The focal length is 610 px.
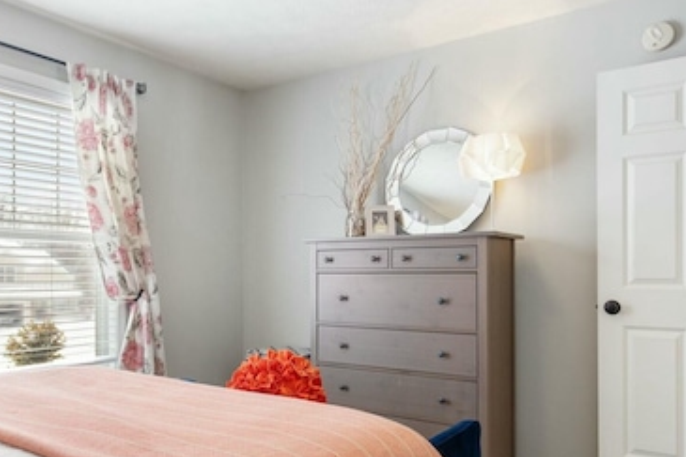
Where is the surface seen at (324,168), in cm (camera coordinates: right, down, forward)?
(-14, -39, 414)

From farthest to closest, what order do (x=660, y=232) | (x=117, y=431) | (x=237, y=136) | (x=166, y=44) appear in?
(x=237, y=136) → (x=166, y=44) → (x=660, y=232) → (x=117, y=431)

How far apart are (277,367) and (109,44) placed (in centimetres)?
231

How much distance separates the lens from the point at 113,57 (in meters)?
3.57

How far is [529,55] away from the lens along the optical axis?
3543mm

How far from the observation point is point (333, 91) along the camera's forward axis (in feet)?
13.6

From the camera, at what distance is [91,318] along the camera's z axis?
11.0 ft

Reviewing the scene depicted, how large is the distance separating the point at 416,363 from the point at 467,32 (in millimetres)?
1868

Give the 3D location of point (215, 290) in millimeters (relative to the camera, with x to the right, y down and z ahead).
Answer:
(-899, 436, 4164)

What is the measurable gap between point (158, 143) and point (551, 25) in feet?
7.64

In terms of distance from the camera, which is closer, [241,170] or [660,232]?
[660,232]

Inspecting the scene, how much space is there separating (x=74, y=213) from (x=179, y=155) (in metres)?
0.87

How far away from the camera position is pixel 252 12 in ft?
10.7

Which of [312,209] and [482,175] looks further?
[312,209]

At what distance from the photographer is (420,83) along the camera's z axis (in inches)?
151

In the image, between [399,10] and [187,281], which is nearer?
[399,10]

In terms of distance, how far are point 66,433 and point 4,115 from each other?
226 centimetres

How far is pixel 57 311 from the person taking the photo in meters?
3.17

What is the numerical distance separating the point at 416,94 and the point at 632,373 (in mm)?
1945

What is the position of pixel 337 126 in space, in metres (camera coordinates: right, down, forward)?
(-0.05, -0.65, 4.11)

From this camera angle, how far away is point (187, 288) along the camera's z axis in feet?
13.0

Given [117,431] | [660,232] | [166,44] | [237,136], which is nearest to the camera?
[117,431]

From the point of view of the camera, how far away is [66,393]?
177 centimetres
